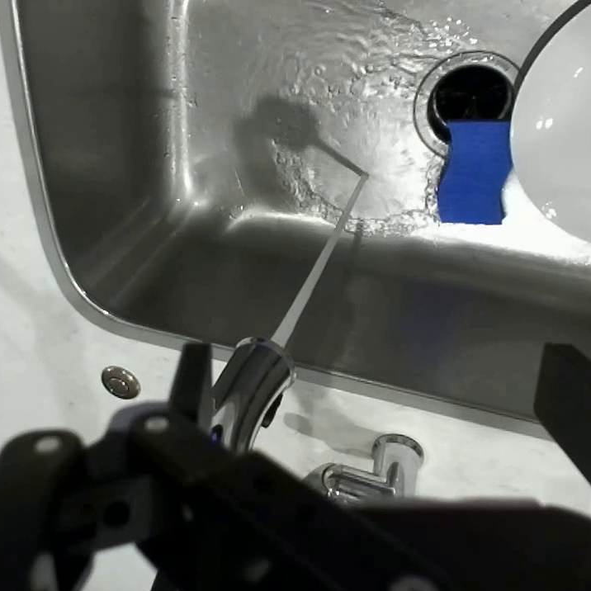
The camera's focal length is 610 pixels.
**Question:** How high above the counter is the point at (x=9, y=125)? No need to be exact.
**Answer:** 0.00 m

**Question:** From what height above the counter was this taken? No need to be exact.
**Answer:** 0.43 m

